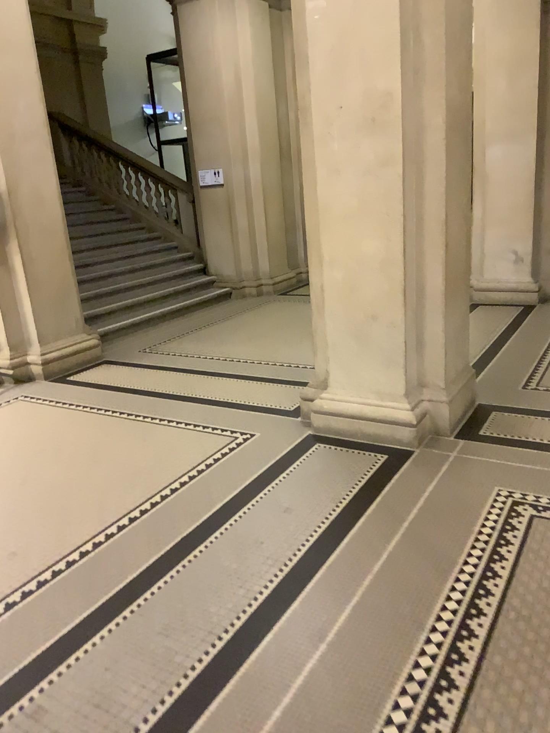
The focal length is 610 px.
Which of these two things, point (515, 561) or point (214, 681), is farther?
point (515, 561)

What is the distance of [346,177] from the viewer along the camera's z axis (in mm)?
3453

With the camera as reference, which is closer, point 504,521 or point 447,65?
point 504,521

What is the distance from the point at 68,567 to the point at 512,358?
3.69 metres

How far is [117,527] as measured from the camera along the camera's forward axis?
3.04 metres

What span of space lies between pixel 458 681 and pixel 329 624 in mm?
490

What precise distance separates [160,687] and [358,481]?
5.16 feet

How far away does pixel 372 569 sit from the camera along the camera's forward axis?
2537mm

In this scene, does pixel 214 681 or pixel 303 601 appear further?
pixel 303 601

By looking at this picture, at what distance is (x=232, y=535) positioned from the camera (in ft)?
9.44

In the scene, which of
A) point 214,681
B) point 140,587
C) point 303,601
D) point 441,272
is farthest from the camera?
point 441,272

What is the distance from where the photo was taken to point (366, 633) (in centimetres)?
219

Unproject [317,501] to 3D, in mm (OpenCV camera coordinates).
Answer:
(227, 733, 3121)

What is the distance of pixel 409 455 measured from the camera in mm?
3527

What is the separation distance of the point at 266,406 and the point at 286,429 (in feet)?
1.54

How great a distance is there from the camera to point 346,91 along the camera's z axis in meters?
3.33

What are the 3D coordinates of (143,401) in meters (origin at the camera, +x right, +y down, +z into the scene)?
(-1.03, 0.33, 4.79)

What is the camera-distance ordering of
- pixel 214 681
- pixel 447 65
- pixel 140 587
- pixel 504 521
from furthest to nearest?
pixel 447 65, pixel 504 521, pixel 140 587, pixel 214 681

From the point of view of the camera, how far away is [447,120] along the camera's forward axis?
3.34m

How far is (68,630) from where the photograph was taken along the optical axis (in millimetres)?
2322

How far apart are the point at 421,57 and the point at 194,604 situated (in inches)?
115

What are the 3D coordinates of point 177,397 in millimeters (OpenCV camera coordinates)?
(-761, 313, 4805)

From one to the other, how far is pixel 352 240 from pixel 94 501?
2.06 m
